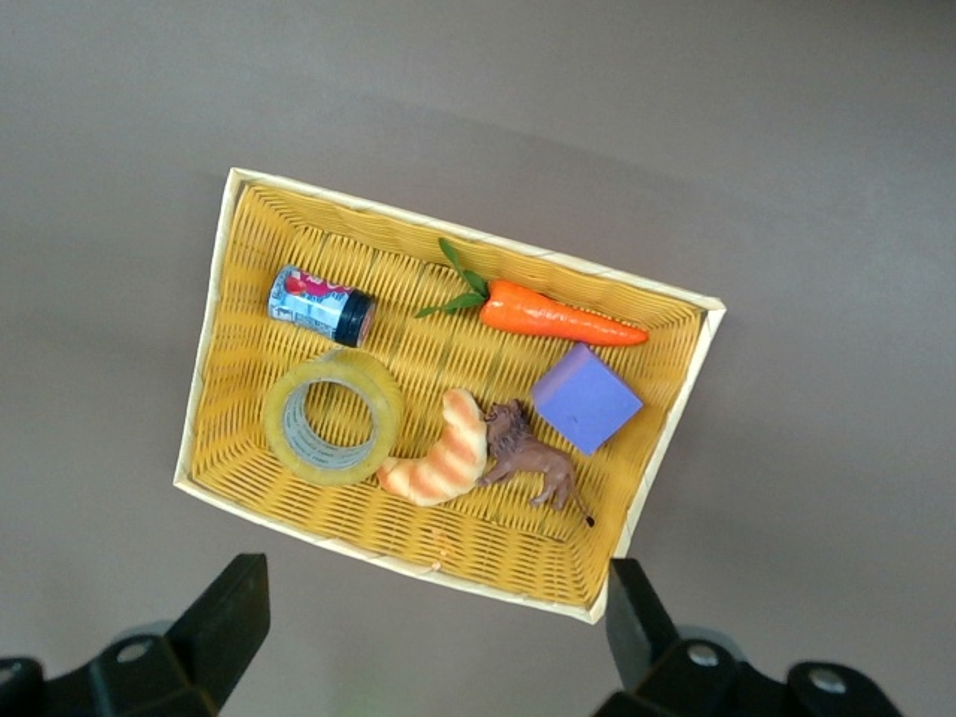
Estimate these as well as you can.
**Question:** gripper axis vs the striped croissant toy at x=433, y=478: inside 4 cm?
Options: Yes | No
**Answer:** No

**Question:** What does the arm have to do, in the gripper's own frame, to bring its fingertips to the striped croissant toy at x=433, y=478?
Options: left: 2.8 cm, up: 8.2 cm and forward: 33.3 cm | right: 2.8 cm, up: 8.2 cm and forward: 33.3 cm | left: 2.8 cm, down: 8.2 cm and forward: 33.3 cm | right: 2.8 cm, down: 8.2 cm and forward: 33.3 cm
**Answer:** left: 2.8 cm, down: 8.2 cm and forward: 33.3 cm

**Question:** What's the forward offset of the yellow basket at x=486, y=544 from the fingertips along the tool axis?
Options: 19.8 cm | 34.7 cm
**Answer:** 34.7 cm

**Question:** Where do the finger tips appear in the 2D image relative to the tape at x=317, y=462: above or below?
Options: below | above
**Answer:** below

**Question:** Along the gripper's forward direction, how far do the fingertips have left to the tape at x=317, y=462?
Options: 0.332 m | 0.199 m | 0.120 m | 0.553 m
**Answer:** 0.332 m

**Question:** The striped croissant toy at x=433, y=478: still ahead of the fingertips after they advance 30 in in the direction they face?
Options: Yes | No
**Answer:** No

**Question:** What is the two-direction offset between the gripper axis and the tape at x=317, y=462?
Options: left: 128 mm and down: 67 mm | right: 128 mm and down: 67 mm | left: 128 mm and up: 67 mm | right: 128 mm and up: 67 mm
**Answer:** left: 128 mm and down: 67 mm

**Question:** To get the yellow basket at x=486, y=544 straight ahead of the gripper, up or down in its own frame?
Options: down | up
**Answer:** down

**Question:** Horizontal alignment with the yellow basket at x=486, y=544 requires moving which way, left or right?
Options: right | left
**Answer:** right

